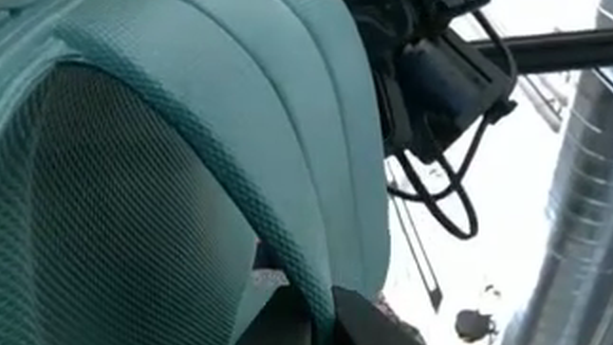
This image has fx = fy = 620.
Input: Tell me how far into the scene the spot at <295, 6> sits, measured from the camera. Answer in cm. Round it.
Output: 12 cm
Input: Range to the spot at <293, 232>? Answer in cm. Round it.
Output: 9 cm
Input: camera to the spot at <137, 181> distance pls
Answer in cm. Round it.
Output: 14 cm
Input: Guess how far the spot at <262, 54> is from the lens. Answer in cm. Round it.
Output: 11 cm
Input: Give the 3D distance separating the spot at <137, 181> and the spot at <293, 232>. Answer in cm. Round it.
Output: 6 cm
